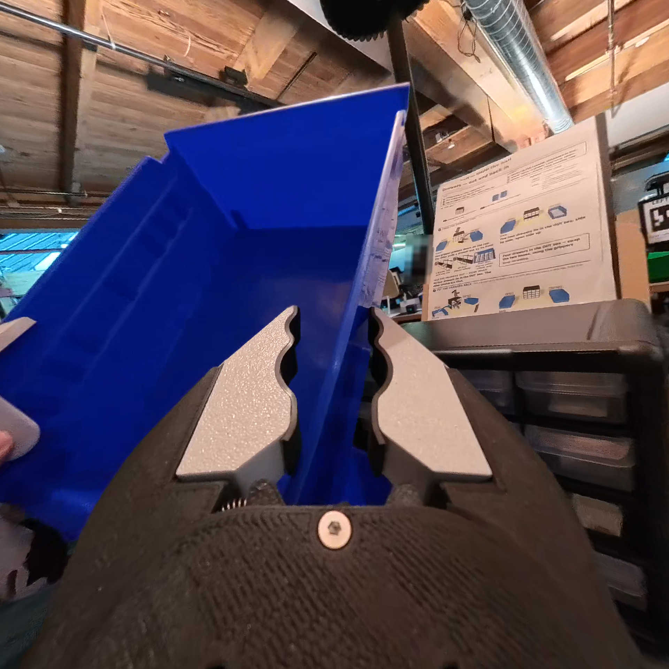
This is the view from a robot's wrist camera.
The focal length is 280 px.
### Identify the one closer to the camera: the spot at pixel [62, 406] or the white instruction poster at pixel [514, 231]. Answer in a sentence.
The spot at pixel [62, 406] and the white instruction poster at pixel [514, 231] differ in depth, and the closer of them is the spot at pixel [62, 406].

### Identify the one closer to the camera: the black cabinet at pixel [543, 336] or the spot at pixel [597, 7]. Answer in a sentence.
The black cabinet at pixel [543, 336] and the spot at pixel [597, 7] differ in depth, and the closer of them is the black cabinet at pixel [543, 336].

### Identify the one closer to the camera: the spot at pixel [26, 183] or the spot at pixel [6, 105]. Answer in a sentence.
The spot at pixel [26, 183] and the spot at pixel [6, 105] differ in depth, and the closer of them is the spot at pixel [6, 105].

### Identify the one closer to the camera: the spot at pixel [181, 201] or the spot at pixel [604, 109]. Answer in a sentence.
The spot at pixel [181, 201] and the spot at pixel [604, 109] differ in depth, and the closer of them is the spot at pixel [181, 201].

### how far is it the black cabinet at pixel [543, 336] to the white instruction poster at pixel [514, 231]
Answer in a sentence.
The 3D distance between the black cabinet at pixel [543, 336] and the white instruction poster at pixel [514, 231] comes to 0.42 meters.

### Estimate the true distance between the spot at pixel [511, 58] and the spot at pixel [62, 406]. Answer in a sentence.
The distance of the spot at pixel [511, 58] from the spot at pixel [62, 406] is about 3.90 meters.

### What depth would a depth sensor at the camera report for the spot at pixel [511, 58]? Answer in a sentence.
The spot at pixel [511, 58] is at a depth of 2.54 meters.

